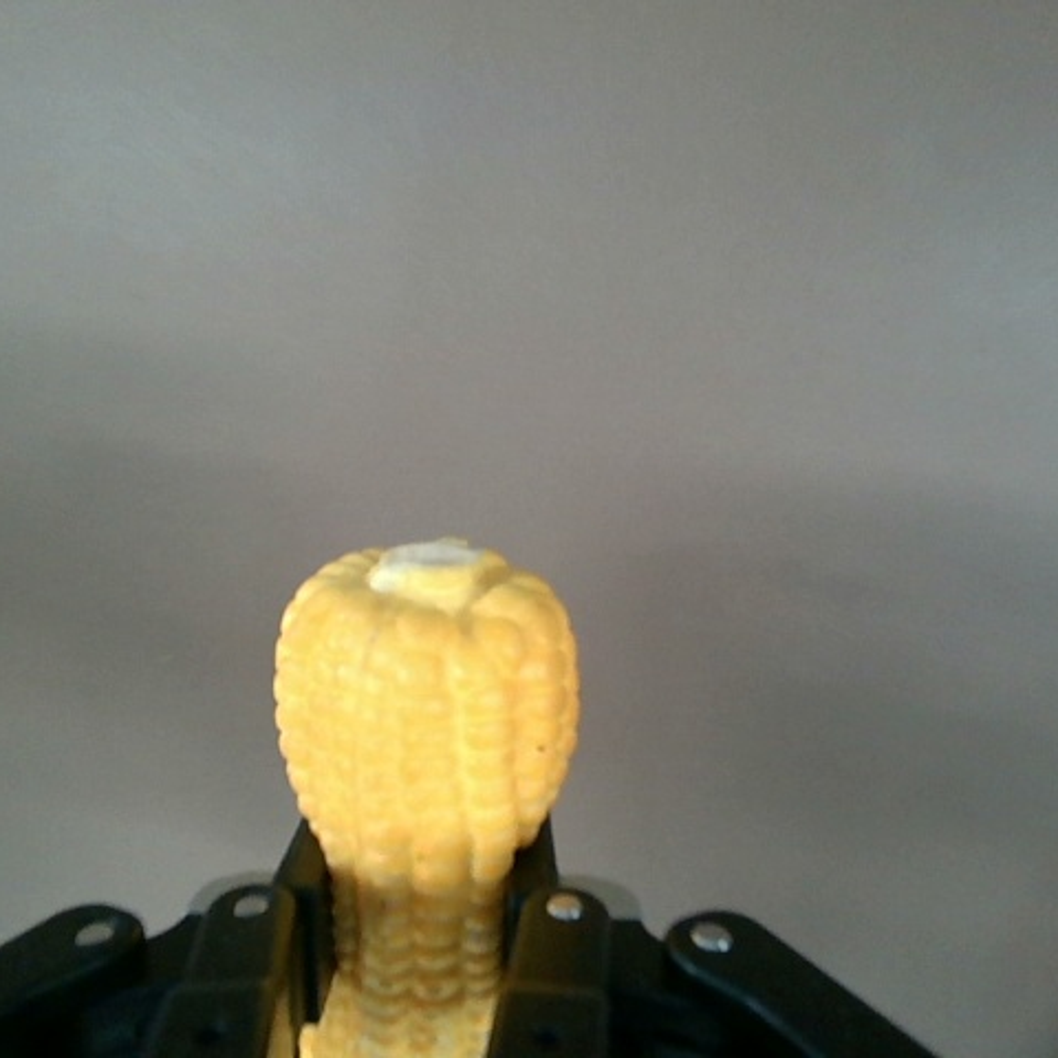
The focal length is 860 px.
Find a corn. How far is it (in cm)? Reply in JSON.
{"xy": [424, 655], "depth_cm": 12.1}
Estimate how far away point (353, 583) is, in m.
0.132
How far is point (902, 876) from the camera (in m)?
0.346
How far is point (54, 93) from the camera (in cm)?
30.4
